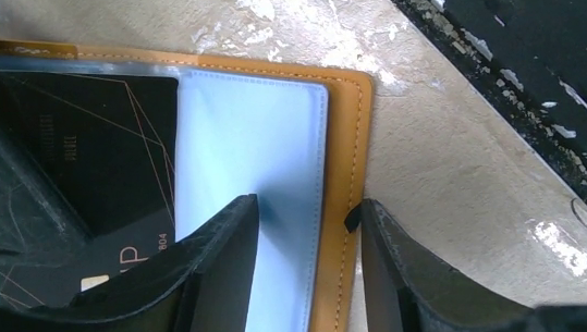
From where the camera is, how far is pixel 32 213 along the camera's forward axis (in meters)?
0.142

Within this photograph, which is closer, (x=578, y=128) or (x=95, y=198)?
(x=578, y=128)

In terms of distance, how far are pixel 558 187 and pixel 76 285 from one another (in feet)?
0.519

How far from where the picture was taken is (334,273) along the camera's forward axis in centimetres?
16.0

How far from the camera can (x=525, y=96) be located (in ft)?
0.413

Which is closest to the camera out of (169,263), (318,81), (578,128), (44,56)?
(169,263)

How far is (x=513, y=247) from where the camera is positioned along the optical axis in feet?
0.461

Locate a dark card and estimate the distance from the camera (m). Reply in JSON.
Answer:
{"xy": [98, 146], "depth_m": 0.156}

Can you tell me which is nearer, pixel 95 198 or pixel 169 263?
pixel 169 263

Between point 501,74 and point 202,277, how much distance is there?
0.097m

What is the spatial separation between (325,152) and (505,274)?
68 mm

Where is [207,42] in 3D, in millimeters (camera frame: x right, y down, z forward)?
(-28, -41, 154)

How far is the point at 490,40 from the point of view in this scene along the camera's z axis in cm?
12.5

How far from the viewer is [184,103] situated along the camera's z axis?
0.160 m

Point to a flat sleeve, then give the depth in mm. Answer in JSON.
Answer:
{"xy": [251, 162], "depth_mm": 158}

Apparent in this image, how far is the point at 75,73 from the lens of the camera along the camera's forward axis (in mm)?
150

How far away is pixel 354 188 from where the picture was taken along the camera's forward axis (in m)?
0.150

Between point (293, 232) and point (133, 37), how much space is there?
0.086 m

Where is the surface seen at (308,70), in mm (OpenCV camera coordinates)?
(5, -30, 145)
